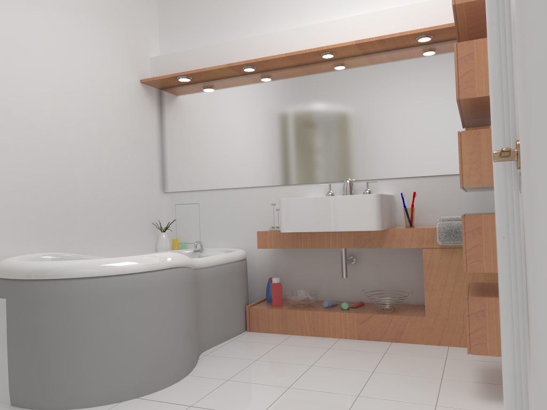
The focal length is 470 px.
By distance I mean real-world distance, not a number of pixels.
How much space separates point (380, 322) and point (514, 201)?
2.00m

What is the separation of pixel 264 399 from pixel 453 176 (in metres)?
1.91

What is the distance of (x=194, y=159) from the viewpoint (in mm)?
3931

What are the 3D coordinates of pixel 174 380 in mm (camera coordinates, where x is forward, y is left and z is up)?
(2371, 493, -878)

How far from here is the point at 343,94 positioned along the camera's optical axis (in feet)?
11.2

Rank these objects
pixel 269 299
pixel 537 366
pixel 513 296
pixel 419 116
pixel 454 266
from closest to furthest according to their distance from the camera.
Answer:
pixel 537 366 → pixel 513 296 → pixel 454 266 → pixel 419 116 → pixel 269 299

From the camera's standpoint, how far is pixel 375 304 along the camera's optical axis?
3.08 m

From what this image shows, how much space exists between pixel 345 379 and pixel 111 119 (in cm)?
246

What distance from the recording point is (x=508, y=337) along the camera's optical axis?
1.18m

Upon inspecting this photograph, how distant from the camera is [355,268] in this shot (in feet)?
11.2

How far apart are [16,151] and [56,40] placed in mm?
816

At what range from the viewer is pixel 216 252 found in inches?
147

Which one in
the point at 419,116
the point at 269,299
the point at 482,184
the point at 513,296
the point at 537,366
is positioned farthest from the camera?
the point at 269,299

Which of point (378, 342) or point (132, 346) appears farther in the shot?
point (378, 342)

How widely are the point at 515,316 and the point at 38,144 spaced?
277 centimetres

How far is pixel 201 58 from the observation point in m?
3.75

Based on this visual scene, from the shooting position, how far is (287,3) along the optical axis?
360cm

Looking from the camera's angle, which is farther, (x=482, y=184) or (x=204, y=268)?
(x=204, y=268)

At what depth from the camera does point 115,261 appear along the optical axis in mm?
2196

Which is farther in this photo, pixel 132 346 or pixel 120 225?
pixel 120 225

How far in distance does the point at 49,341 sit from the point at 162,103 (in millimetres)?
2449

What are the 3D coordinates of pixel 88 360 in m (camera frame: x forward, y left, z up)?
(2.11, 0.83, -0.69)

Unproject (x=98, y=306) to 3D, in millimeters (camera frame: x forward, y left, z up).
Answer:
(2132, 787, -458)
